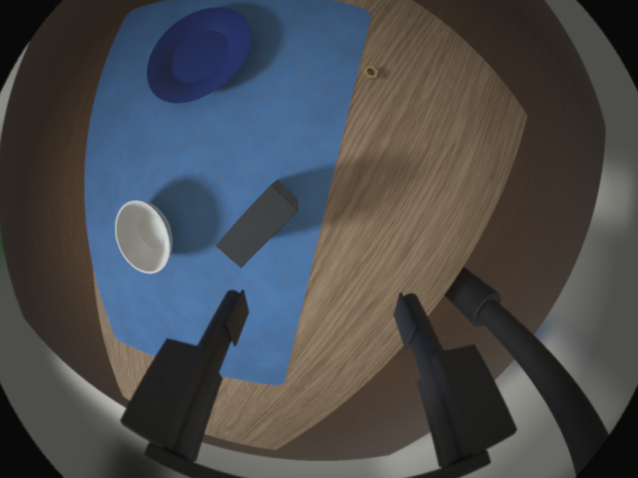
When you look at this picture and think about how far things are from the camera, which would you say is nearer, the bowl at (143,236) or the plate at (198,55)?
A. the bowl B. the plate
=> B.
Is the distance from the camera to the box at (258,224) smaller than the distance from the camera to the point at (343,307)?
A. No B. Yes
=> B.
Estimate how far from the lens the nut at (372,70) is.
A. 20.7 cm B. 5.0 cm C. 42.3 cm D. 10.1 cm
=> A.
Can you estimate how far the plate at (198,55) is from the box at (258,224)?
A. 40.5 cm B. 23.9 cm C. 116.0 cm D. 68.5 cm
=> B.
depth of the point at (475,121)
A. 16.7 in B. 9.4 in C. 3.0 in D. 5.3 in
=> B.
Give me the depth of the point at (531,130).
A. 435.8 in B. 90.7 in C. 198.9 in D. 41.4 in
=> D.
